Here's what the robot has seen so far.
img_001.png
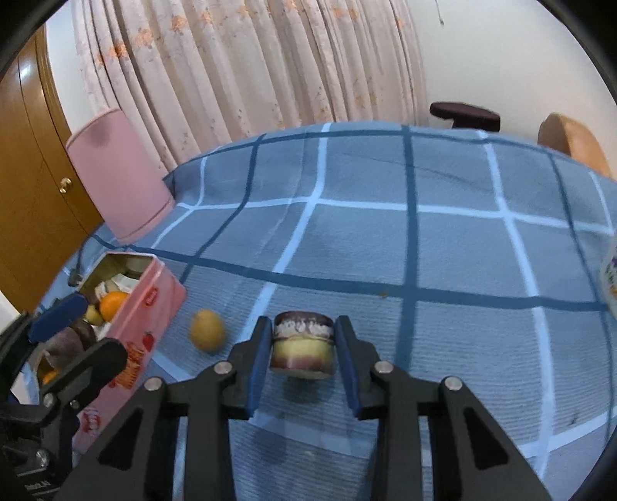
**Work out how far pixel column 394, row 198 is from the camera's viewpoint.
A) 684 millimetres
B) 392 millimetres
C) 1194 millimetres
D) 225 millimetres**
D) 225 millimetres

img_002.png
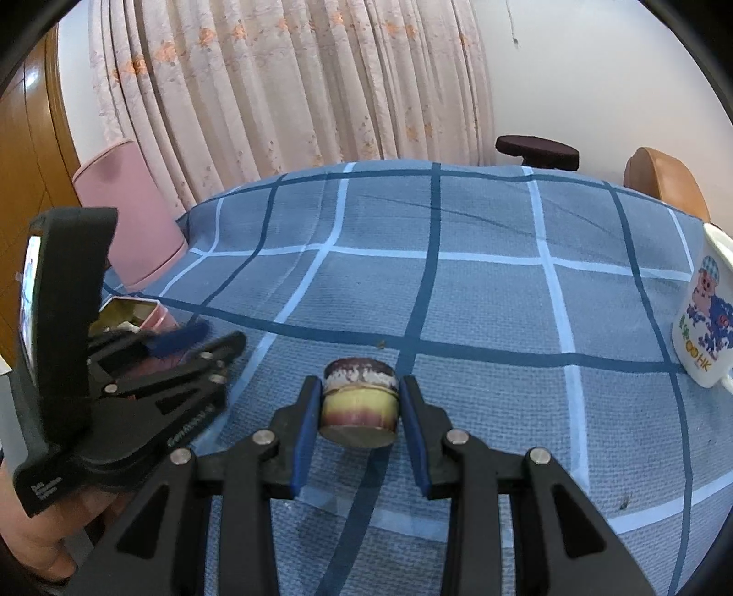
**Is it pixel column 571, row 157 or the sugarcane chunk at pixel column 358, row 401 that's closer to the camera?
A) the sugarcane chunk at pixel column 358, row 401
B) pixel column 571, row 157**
A) the sugarcane chunk at pixel column 358, row 401

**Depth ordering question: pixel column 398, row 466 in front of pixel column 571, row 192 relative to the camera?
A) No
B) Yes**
B) Yes

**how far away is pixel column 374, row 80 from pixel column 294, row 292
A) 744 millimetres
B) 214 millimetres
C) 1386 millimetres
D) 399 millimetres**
C) 1386 millimetres

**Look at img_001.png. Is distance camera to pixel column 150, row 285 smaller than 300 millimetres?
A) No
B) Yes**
B) Yes

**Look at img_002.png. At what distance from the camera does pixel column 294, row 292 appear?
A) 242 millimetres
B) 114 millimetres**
A) 242 millimetres

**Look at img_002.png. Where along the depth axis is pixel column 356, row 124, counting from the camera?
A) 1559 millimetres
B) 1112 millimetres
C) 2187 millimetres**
B) 1112 millimetres

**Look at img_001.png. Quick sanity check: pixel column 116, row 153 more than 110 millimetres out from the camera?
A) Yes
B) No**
A) Yes

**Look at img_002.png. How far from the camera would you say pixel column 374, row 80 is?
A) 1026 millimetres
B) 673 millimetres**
A) 1026 millimetres

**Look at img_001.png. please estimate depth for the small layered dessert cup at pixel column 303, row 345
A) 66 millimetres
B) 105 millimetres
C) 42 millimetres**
B) 105 millimetres

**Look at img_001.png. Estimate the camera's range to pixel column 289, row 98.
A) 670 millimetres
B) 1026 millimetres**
B) 1026 millimetres

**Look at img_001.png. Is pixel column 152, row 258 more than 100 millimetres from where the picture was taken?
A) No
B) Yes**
B) Yes

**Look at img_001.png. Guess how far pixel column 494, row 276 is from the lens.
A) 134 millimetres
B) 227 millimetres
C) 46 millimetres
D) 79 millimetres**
A) 134 millimetres

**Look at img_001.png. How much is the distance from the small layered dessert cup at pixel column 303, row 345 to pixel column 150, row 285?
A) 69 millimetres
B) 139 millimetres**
B) 139 millimetres

